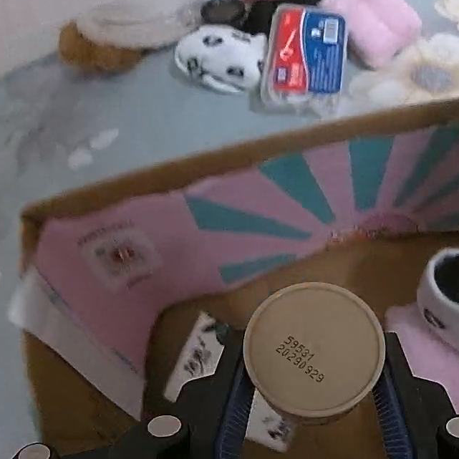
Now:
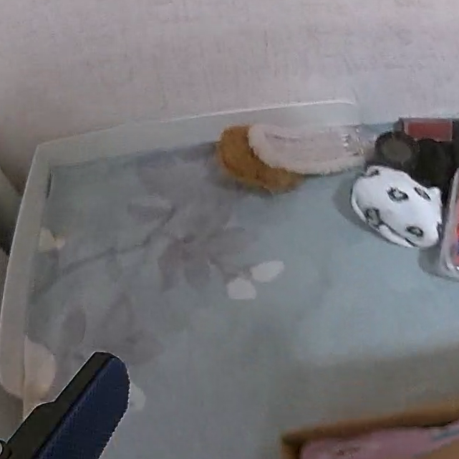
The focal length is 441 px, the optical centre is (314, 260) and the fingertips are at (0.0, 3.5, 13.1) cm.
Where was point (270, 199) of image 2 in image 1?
[111, 80]
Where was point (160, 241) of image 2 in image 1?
[17, 137]
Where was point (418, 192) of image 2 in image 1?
[236, 36]
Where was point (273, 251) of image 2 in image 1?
[111, 121]
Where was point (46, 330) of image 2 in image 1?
out of view
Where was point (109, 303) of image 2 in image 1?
out of view
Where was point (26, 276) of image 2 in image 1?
out of view
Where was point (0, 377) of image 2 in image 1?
out of view
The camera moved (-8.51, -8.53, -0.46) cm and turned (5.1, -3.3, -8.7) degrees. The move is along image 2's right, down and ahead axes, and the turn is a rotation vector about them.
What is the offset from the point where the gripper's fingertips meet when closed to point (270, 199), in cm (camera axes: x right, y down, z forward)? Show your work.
Match in image 1: (111, 80)
Lens distortion: too large to triangulate
Depth: about 30.8 cm
Right of the camera = (x - centre x) * depth / focal length = (270 - 314) * 30.8 / 441 = -3.1 cm
Down from the camera = (y - centre y) * depth / focal length = (199 - 260) * 30.8 / 441 = -4.3 cm
From the fingertips = (right, down, depth) - fingertips = (-3.1, -4.3, 30.8) - (0.0, 3.5, 13.1) = (-3.1, -7.8, 17.7) cm
Between the fingers? no
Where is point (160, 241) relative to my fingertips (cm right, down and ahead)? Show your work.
Match in image 1: (17, 137)
Lens distortion: too large to triangulate
Depth: about 28.9 cm
Right of the camera: about -10.6 cm
Down from the camera: about -1.3 cm
From the fingertips = (right, down, depth) - fingertips = (-10.6, -1.3, 28.9) - (0.0, 3.5, 13.1) = (-10.6, -4.8, 15.8) cm
Between the fingers? no
